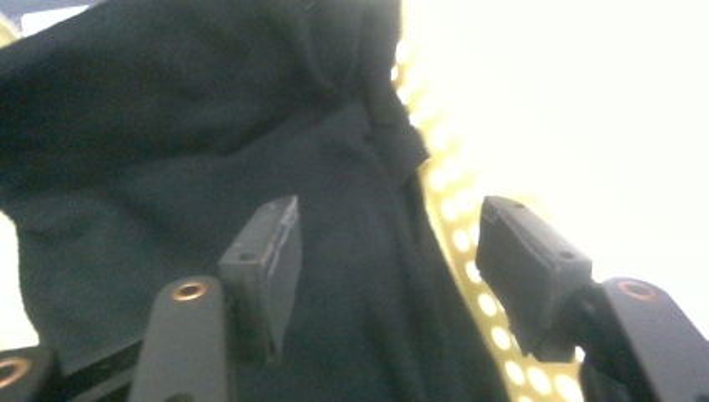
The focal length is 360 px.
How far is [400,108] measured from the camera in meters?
0.208

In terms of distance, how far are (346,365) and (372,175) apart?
4.07 inches

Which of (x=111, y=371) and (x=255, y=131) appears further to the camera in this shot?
(x=255, y=131)

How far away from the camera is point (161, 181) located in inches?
7.63

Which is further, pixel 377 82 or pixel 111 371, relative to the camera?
pixel 377 82

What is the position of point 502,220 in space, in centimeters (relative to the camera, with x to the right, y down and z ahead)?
(4.0, 0.5, 9.8)

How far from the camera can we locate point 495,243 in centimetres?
10.7

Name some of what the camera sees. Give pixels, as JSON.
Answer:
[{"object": "dark cloth", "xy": [168, 126]}, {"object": "basket wall", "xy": [459, 230]}]

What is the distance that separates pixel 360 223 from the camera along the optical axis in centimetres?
20.2

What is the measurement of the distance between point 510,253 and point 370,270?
0.358 feet

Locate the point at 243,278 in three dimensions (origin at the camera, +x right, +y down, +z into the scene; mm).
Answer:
(-22, 16, 73)

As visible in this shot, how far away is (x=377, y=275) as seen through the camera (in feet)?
0.640

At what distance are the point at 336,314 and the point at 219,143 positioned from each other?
11.3 centimetres

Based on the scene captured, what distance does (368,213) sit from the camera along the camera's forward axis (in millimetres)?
204

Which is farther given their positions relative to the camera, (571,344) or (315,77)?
(315,77)

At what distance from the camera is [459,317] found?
0.605 ft

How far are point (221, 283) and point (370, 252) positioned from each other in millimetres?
130

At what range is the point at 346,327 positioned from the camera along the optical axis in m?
0.189
